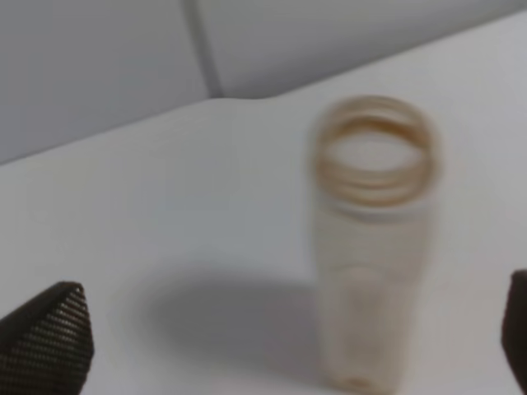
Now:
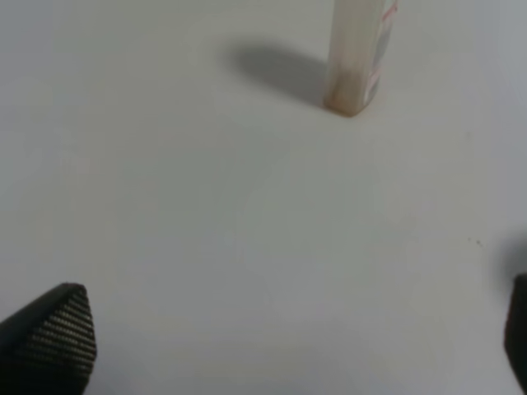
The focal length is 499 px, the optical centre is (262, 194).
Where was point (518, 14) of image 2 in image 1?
[475, 83]
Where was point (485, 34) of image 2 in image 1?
[450, 129]
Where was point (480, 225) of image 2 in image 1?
out of view
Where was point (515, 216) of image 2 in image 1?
out of view
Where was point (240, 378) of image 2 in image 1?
out of view
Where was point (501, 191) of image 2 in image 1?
out of view
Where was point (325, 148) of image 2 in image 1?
out of view
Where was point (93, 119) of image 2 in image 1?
out of view
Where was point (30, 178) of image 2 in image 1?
out of view
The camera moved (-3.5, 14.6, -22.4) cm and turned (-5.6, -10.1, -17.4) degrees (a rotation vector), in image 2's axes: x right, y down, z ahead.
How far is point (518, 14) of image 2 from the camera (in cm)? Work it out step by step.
In image 1: (475, 83)
Lens distortion: small
Without the rotation = (475, 83) rotated by (5.6, 10.1, 17.4) degrees = (629, 109)
Parallax in x = 629 - 518 = 111 px
Pixels from centre = 629 - 262 = 367 px
Depth = (focal length * move right - pixels from centre * move ahead) / parallax = (499 * (-3.5) - 367 * (-22.4)) / 111 = (-1746.5 - (-8220.8)) / 111 = 6474.3 / 111 = 58.3 cm
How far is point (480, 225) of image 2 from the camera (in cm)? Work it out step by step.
In image 1: out of view, so can't triangulate
Estimated depth ≈ 39.5 cm
